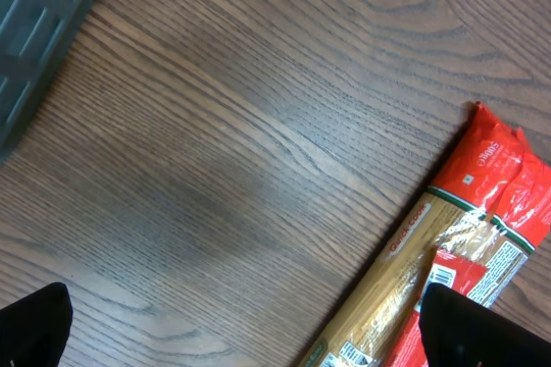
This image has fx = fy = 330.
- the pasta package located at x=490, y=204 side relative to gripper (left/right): right
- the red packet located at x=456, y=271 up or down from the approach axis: down
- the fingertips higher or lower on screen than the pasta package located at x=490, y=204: lower
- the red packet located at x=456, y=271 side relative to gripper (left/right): right
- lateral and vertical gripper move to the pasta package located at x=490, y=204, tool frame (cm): right: 15.9, then down: 3.1
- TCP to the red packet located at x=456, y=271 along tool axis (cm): 9.1
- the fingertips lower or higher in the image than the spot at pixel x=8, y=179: lower
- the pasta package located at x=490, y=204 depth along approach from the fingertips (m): 0.112
